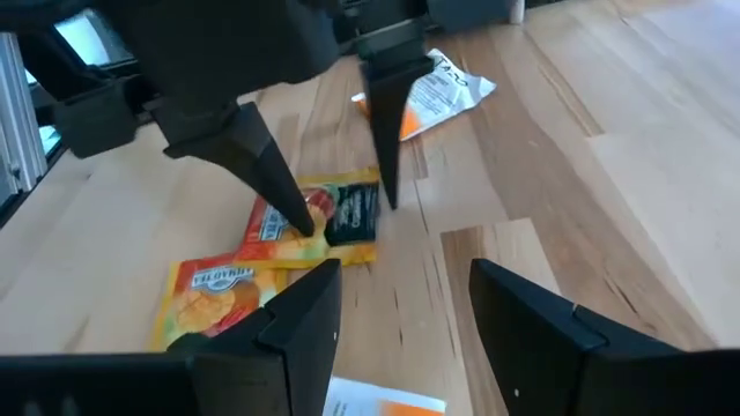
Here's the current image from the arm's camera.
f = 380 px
So is the spot at pixel 434,304 further from the camera than 300 millimetres, would you say?
no
So is the spot at pixel 468,255 further from the camera than 300 millimetres, would you say?
no
So is the spot at pixel 401,195 further from the camera than 400 millimetres, would you say?
no
So is the spot at pixel 320,209 further from the camera than 380 millimetres, would you say?
no
So is the spot at pixel 627,199 further from the camera than 97 millimetres, would you say?
yes
